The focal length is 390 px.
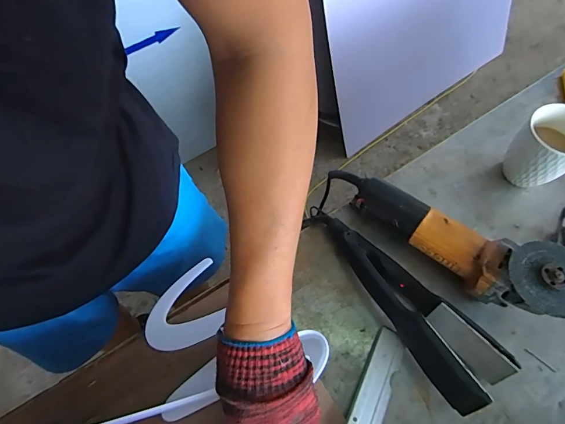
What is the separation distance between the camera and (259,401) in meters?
0.336

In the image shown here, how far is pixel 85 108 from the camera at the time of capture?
262 millimetres

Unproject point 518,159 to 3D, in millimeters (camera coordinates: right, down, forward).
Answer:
(333, -74, 563)

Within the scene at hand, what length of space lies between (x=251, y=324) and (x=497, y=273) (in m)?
0.305

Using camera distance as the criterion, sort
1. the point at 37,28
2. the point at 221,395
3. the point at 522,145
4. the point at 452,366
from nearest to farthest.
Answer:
the point at 37,28, the point at 221,395, the point at 452,366, the point at 522,145

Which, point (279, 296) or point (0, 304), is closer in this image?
point (279, 296)

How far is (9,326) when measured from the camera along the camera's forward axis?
18.82 inches

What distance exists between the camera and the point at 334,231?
0.540 metres

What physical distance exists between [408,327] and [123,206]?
14.32 inches

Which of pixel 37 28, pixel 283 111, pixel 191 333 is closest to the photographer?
pixel 37 28

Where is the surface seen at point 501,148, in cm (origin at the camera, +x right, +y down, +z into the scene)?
(33.8, -9.8, 61.4)

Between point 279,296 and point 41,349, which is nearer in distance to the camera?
point 279,296

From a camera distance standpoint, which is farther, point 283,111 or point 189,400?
point 189,400

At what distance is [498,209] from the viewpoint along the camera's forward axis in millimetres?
578

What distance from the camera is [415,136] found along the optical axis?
5.111ft

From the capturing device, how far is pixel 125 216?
452mm

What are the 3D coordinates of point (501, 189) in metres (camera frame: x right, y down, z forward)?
(0.327, -0.033, 0.594)

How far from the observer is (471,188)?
59.3 centimetres

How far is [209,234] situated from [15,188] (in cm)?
43.8

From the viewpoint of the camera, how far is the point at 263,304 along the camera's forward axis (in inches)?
13.53

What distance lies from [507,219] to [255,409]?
1.472 feet

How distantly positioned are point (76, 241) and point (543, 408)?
0.569 metres

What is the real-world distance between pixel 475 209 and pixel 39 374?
4.214ft
